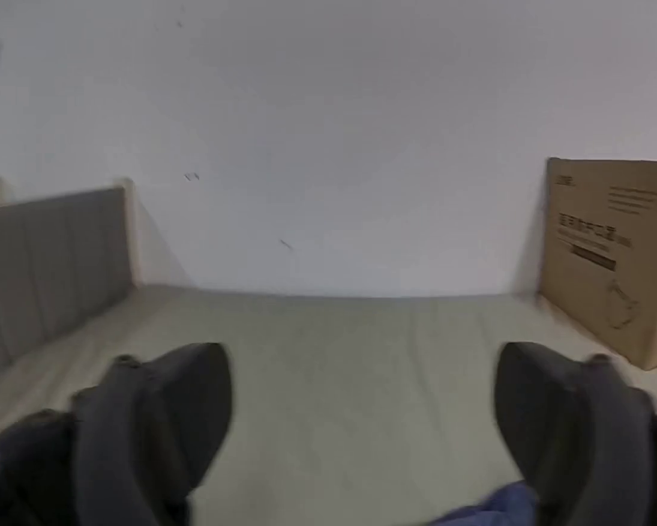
Q: Is the spot at (240, 350) nearer the camera than the spot at (445, 148), or is it the reverse?
A: The spot at (240, 350).
Q: Give me the depth of the spot at (602, 45).
A: 84.2 cm.
Q: How far from the camera would you say the spot at (299, 239) is?
A: 113.4 cm.
